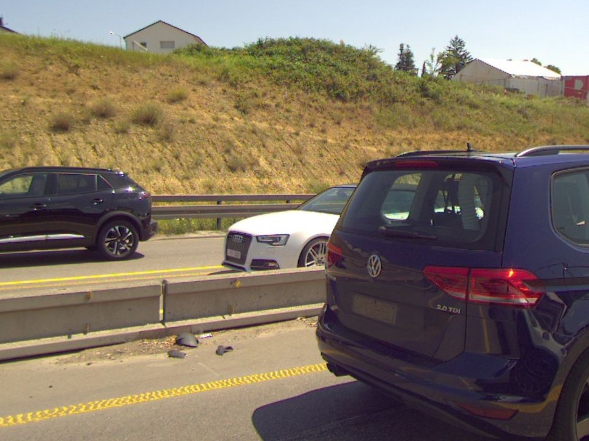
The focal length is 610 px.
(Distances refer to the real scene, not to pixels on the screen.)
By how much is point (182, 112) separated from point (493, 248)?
825 inches

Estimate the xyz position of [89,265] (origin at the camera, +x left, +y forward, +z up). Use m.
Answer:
(3.18, 9.59, -0.66)

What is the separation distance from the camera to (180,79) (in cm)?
2466

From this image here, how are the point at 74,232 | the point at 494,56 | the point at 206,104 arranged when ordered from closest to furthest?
1. the point at 74,232
2. the point at 206,104
3. the point at 494,56

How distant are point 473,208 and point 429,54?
30587 millimetres

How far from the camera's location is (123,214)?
10.6 meters

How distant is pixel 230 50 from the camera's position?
31.8 metres

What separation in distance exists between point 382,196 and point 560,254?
1037mm

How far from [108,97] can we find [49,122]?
8.41 ft

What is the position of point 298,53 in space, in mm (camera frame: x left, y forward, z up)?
(-216, 31387, 8447)

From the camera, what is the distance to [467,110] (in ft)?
104

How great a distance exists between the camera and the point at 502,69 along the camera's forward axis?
51.3m

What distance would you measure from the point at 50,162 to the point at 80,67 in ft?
21.1

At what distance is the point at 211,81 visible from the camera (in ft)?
83.6

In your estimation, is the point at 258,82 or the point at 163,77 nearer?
the point at 163,77

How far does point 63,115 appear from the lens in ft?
63.7

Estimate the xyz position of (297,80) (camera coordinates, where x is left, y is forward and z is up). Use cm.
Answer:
(-14, 2788, 630)

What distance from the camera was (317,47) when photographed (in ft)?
104

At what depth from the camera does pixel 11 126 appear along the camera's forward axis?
18.3 meters

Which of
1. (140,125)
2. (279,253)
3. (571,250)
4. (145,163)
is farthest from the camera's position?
(140,125)

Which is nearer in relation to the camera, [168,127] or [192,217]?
[192,217]

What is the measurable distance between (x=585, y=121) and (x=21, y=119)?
102ft
